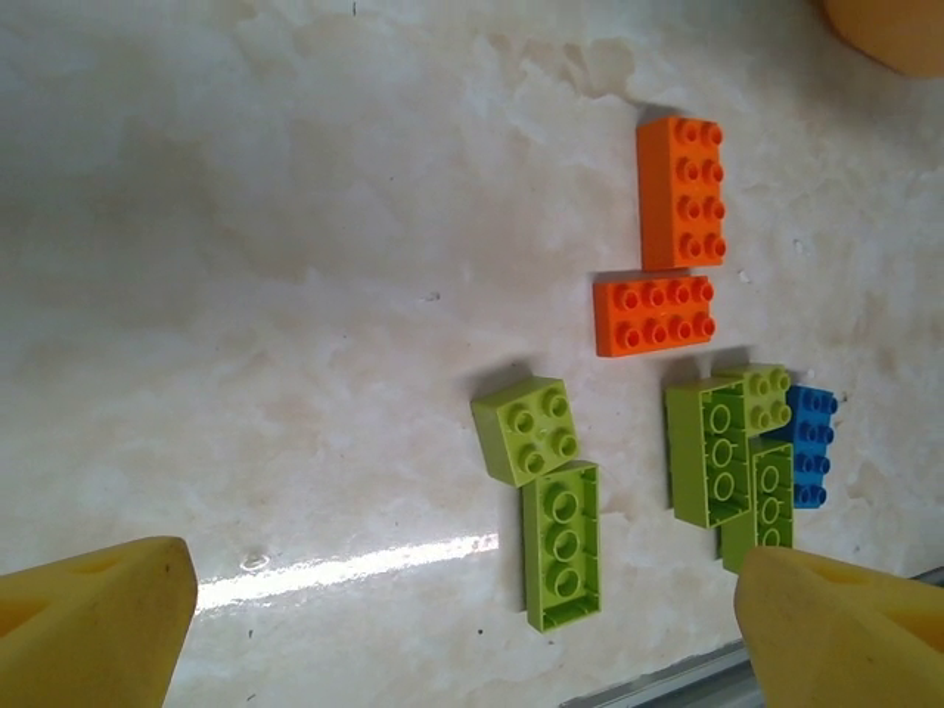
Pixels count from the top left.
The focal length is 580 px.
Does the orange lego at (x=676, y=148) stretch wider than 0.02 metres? Yes.
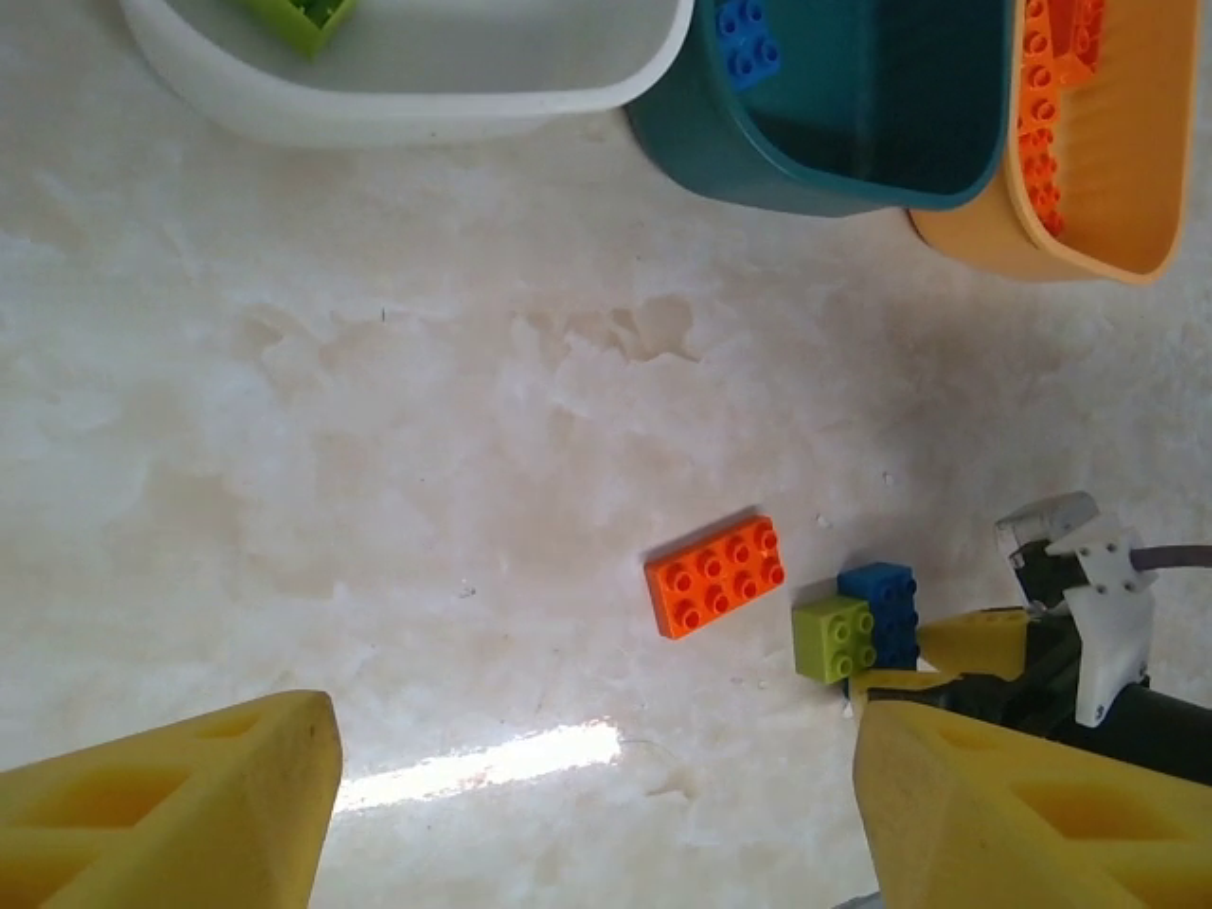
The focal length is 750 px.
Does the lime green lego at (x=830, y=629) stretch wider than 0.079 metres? No.
